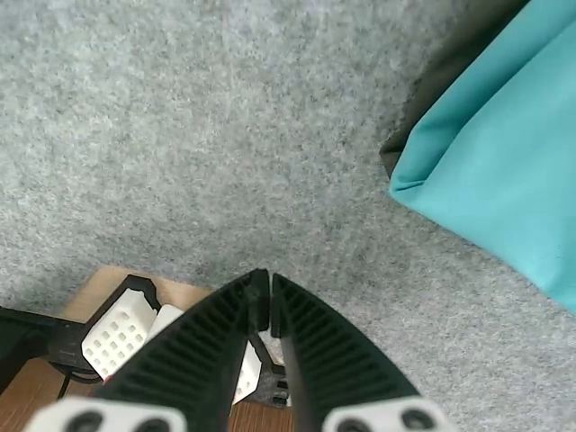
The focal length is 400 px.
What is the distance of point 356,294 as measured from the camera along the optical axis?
0.228m

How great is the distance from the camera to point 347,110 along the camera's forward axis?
17.7 cm

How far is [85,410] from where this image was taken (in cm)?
7.0

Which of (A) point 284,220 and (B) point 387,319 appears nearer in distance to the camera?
(A) point 284,220

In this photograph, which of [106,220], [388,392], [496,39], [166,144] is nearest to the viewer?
[388,392]

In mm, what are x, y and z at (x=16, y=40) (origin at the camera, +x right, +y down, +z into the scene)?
(-121, -76, 174)

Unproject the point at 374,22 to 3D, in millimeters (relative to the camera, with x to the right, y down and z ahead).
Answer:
(31, -76, 159)

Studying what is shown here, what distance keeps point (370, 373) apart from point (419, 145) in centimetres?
10.0

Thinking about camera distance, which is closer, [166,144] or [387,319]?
[166,144]

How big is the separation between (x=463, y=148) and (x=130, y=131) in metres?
0.146

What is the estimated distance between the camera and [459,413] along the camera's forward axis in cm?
27.2

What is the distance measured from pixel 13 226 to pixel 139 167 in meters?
0.089

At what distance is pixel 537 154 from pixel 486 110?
2.8 centimetres

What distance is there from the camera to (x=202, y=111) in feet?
0.600

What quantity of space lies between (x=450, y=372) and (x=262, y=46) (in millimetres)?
217

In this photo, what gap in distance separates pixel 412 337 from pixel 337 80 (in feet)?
0.506

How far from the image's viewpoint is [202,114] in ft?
0.603

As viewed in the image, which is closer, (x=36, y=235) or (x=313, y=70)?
(x=313, y=70)

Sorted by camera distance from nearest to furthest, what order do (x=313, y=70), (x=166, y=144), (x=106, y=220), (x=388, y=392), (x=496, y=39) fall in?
(x=388, y=392), (x=496, y=39), (x=313, y=70), (x=166, y=144), (x=106, y=220)

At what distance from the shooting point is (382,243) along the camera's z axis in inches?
8.28

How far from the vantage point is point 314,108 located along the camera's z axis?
0.584 ft

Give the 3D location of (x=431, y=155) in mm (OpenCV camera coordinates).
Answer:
(52, -24, 158)

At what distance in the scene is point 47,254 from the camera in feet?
0.770
